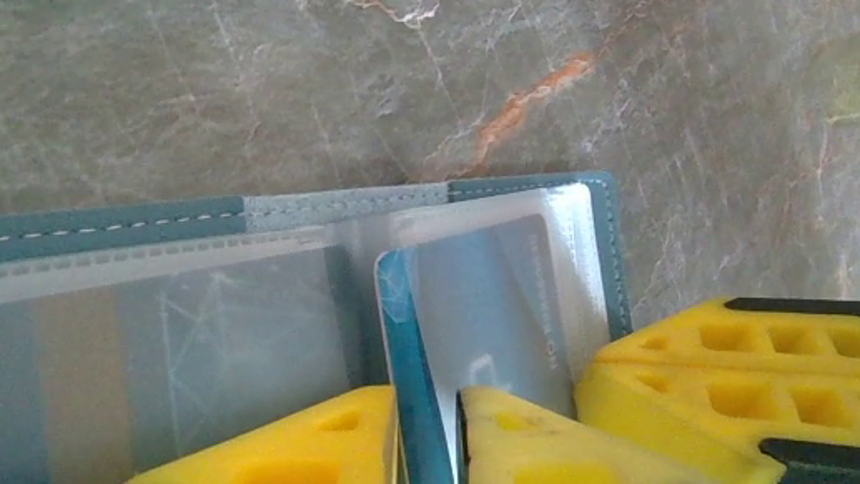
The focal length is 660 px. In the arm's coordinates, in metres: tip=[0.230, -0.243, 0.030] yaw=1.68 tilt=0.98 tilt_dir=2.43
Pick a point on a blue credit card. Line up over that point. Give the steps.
Blue credit card: pixel (406, 323)
Going straight down, the gripper lands at: (415, 421)
Error right in the image: about 0.000 m
Error up in the image: about 0.014 m
Image right, in the arm's axes = (cos(yaw), sin(yaw)) = (cos(1.68), sin(1.68)) = (-0.109, 0.994)
Image up, in the arm's axes = (-sin(yaw), cos(yaw)) = (-0.994, -0.109)
Move = error right * image right + error up * image up = 0.000 * (-0.109, 0.994) + 0.014 * (-0.994, -0.109) = (-0.014, -0.002) m
Goal = tip + move = (0.230, -0.243) + (-0.014, -0.002) = (0.216, -0.245) m
Length of the move = sqrt((-0.014)^2 + (-0.002)^2) = 0.014 m
Lined up before moving (within 0.02 m)? 0.014 < 0.02, so yes
